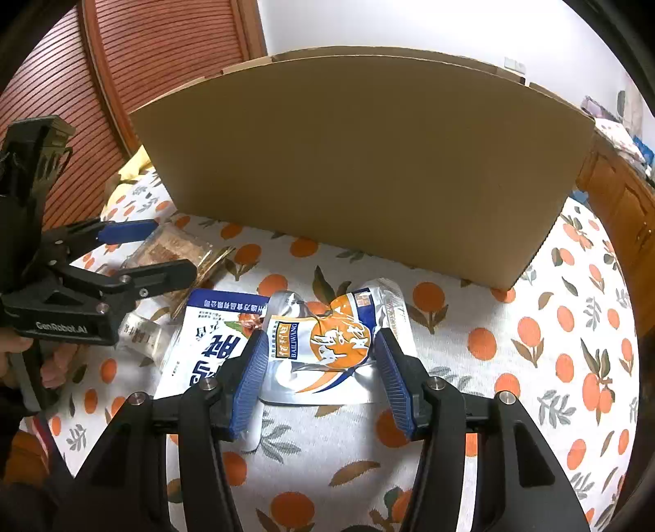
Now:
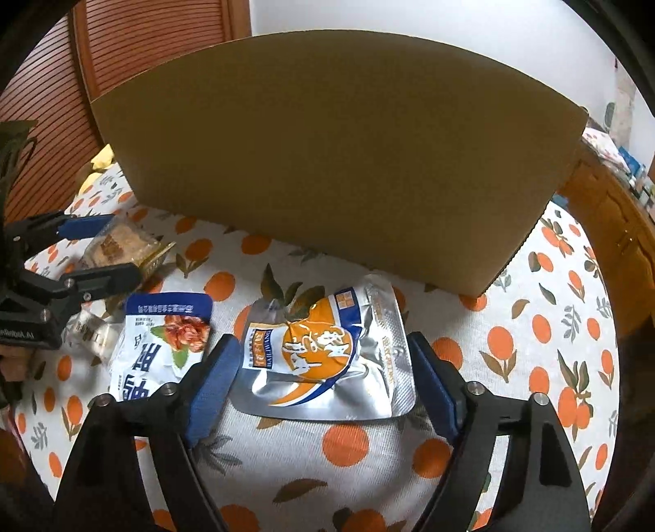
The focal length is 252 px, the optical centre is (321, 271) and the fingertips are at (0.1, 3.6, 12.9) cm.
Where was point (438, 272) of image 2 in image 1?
[470, 268]
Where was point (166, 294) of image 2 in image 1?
[227, 293]
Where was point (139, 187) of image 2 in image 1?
[178, 195]
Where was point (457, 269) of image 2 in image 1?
[487, 265]
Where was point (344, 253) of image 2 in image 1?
[384, 253]
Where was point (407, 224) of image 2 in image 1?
[437, 224]
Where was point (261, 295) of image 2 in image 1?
[313, 294]
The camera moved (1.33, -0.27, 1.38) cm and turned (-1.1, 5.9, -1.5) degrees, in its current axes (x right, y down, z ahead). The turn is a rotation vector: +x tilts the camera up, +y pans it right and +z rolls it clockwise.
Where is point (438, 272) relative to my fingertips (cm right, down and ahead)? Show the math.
In image 1: (470, 268)
Lens distortion: too large to triangulate
Estimated depth ≈ 13.0 cm
Right of the camera ≈ 6.5 cm
Down from the camera ≈ 0.1 cm
From the fingertips = (right, down, depth) - fingertips = (6.5, 0.1, 13.0) - (0.1, 3.6, 12.9) = (6.4, -3.5, 0.1) cm
Would the fingertips close on that exact spot? no
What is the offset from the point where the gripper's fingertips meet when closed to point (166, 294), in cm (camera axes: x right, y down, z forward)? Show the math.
In image 1: (227, 293)
Lens distortion: too large to triangulate
Estimated depth ≈ 11.8 cm
Right of the camera ≈ -8.4 cm
Down from the camera ≈ 1.3 cm
From the fingertips = (right, down, depth) - fingertips = (-8.4, 1.3, 11.8) - (0.1, 3.6, 12.9) = (-8.5, -2.3, -1.1) cm
Would the fingertips close on that exact spot? no
